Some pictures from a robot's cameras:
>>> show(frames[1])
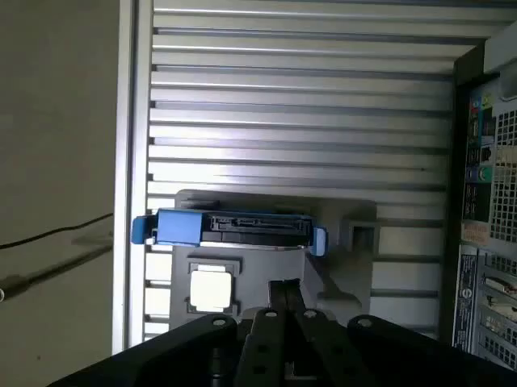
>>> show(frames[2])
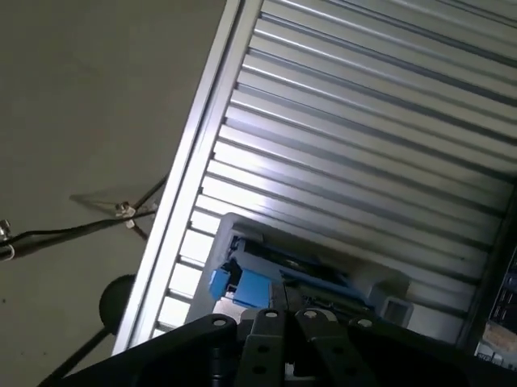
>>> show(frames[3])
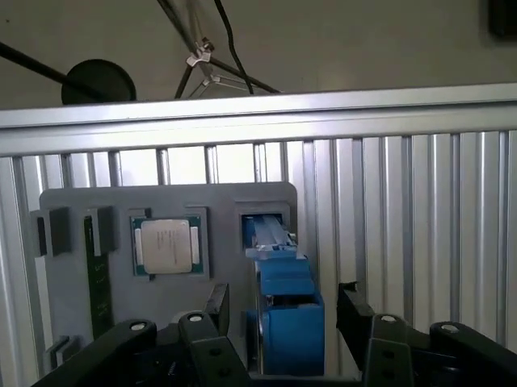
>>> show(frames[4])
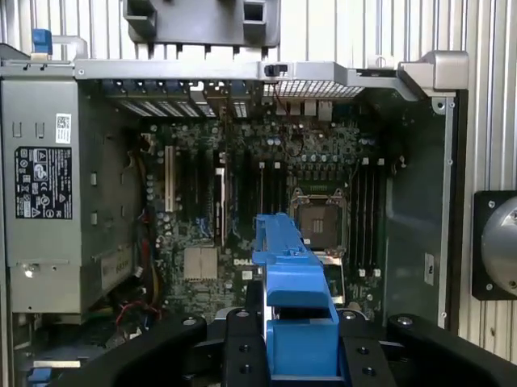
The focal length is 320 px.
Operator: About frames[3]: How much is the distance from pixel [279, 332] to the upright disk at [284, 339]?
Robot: about 0.3 centimetres
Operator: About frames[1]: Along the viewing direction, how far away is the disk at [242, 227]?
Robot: about 19.7 centimetres
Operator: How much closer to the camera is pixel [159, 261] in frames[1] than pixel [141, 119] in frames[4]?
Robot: 6.7 centimetres
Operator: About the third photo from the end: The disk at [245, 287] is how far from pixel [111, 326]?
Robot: about 117.4 centimetres
